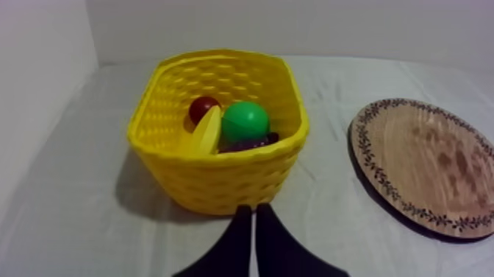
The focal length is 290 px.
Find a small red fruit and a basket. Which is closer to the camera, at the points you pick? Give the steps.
Small red fruit: pixel (201, 109), depth ≈ 40.2 cm
Basket: pixel (220, 184), depth ≈ 26.9 cm
Comparison: 26.9 < 40.2
Answer: basket
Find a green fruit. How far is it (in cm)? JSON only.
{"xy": [246, 121], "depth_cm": 37.2}
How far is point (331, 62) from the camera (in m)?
0.64
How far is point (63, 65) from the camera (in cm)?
49.2
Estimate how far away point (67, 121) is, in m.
0.48
